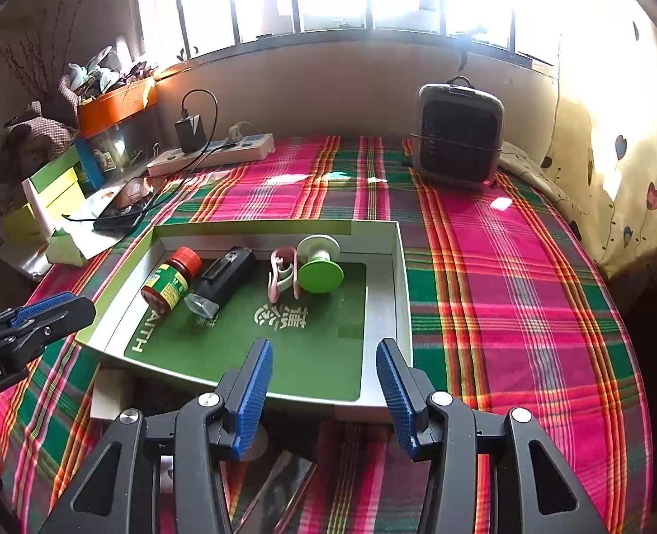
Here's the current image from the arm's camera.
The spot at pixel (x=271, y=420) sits 14.5 cm from the camera.
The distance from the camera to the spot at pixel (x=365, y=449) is 13.0 cm.
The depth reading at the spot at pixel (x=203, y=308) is 18.6 cm.
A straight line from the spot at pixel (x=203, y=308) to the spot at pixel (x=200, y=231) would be 9.1 cm long.
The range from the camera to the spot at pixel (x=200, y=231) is 24.3 cm.
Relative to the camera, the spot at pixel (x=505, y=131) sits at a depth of 42.1 cm.
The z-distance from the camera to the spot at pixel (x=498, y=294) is 20.2 cm.
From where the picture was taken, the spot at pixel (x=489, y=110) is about 24.8 cm away.
